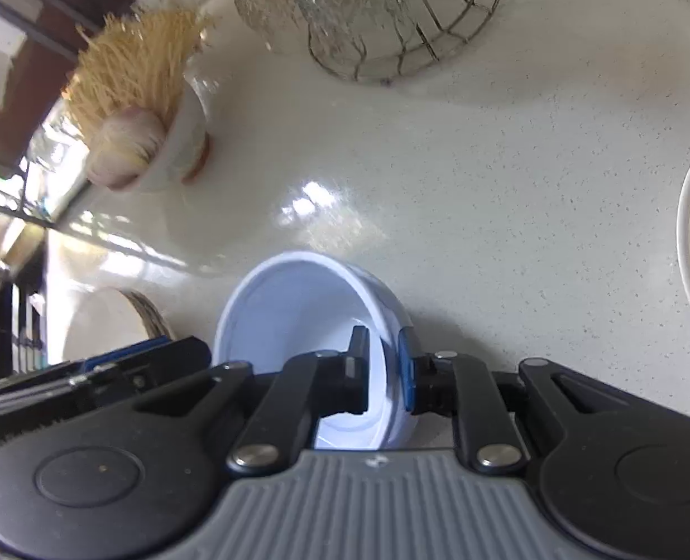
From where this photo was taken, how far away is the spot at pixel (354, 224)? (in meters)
0.261 m
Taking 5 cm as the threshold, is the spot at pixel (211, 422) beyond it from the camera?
yep
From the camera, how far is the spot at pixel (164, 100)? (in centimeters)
27.9 cm
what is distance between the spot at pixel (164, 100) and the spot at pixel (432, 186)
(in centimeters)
21.5 cm
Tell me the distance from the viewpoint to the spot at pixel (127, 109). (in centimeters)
26.5 cm
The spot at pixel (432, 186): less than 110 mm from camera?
nope
